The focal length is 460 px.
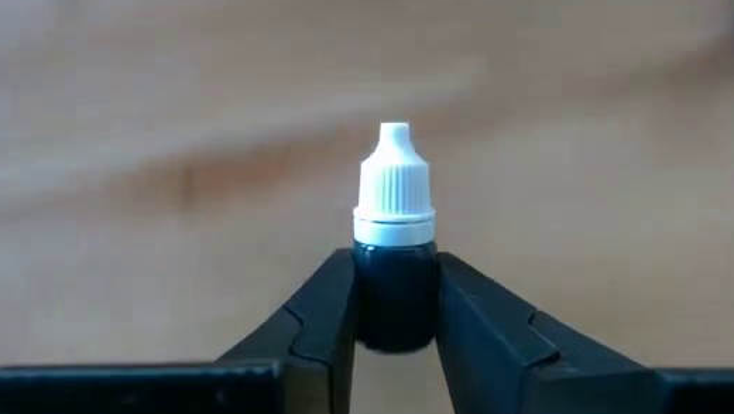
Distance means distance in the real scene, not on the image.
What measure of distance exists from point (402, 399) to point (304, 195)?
6.1 centimetres

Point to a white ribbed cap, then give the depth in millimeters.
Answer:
(395, 243), 94 millimeters

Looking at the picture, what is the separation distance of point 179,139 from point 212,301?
0.146 ft

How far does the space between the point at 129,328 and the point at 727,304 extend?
161 millimetres

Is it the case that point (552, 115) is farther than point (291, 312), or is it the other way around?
point (552, 115)

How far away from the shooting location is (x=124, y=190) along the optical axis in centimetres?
12.2

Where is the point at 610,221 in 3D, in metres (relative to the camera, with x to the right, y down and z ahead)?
(0.065, 0.004, 0.122)

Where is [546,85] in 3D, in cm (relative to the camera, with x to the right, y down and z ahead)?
(4.7, -3.2, 12.0)

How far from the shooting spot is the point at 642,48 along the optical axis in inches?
4.69

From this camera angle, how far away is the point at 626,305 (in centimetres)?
12.3

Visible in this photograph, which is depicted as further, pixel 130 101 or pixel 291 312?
pixel 130 101

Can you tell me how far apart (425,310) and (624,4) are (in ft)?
0.314

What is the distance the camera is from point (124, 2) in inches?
4.70

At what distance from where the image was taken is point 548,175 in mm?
121

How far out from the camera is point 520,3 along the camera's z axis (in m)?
0.119

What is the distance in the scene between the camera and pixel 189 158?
0.399ft

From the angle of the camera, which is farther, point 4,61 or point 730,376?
point 4,61

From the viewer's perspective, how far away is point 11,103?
12.1cm
